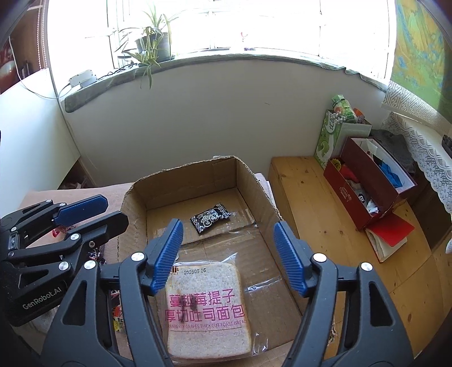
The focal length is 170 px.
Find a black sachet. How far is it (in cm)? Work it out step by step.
Location: (210, 217)
Edges: (194, 226), (226, 209)
Span in the image = sqrt((226 - 194)**2 + (226 - 209)**2) = 36 px
Real span ~ 5.0 cm
Distance from the camera = focal length * real span / span in the image = 170 * 5.0 / 36 = 23.6 cm
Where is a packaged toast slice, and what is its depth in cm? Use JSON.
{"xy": [207, 307], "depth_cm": 12.1}
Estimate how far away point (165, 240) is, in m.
0.088
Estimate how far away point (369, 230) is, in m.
0.427
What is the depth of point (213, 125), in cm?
64.0
